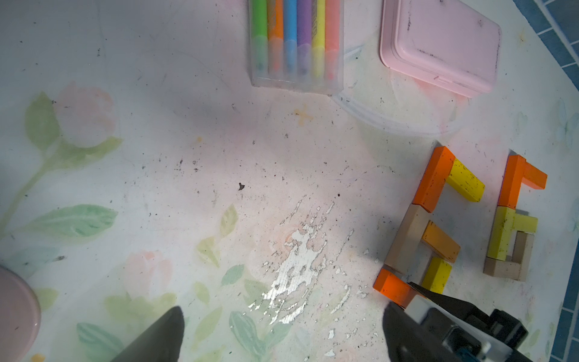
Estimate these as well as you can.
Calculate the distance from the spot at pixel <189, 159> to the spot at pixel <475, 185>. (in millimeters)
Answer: 410mm
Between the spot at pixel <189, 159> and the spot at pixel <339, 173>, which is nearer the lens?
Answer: The spot at pixel <189, 159>
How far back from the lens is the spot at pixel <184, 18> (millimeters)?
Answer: 177mm
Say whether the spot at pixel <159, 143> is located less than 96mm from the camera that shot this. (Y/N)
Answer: N
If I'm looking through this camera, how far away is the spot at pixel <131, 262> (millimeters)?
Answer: 176mm
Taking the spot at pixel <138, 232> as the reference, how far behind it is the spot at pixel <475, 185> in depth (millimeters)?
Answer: 142mm
